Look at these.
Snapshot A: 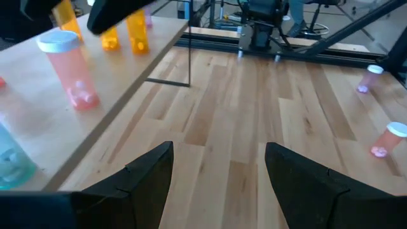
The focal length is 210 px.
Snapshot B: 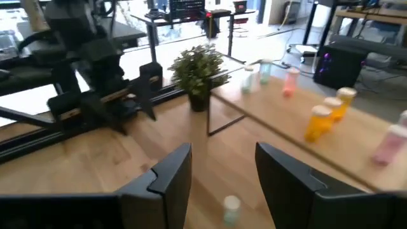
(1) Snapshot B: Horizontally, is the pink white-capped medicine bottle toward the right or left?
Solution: Right
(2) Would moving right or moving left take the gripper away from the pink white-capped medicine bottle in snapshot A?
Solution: Right
